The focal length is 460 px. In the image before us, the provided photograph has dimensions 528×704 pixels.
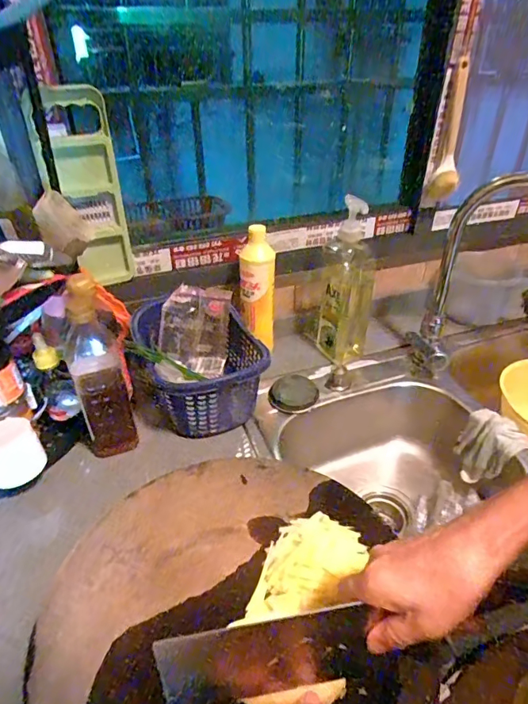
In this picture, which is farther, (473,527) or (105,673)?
(105,673)

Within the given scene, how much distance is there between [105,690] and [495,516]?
0.355 m

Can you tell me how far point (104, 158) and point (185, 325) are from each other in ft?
0.937

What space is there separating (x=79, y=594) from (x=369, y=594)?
0.299m

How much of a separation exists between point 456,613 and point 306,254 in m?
0.657

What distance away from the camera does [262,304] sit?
80.0cm

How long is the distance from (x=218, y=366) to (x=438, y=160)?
1.748 ft

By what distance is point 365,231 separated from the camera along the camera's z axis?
0.887 meters

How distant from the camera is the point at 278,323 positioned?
0.892 metres

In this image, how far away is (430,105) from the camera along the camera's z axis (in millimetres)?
770

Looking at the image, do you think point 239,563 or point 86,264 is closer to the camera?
point 239,563

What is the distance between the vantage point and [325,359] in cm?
87.0

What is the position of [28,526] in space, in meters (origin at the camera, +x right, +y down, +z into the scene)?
(-0.307, 0.227, 0.595)

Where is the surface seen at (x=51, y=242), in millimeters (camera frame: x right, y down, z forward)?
(-270, -140, 581)

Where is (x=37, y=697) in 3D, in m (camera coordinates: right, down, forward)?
(-0.191, 0.292, 0.386)

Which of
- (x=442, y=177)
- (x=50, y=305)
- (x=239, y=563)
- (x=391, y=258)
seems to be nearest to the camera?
(x=239, y=563)

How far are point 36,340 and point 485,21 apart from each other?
882 mm

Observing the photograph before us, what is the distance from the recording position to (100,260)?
71.6cm

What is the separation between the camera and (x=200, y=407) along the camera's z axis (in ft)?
2.169

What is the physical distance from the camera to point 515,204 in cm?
90.4

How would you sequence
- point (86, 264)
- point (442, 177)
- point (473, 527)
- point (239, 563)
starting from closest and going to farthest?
point (473, 527) < point (239, 563) < point (86, 264) < point (442, 177)

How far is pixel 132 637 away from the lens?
429mm

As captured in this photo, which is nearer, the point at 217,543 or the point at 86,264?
the point at 217,543
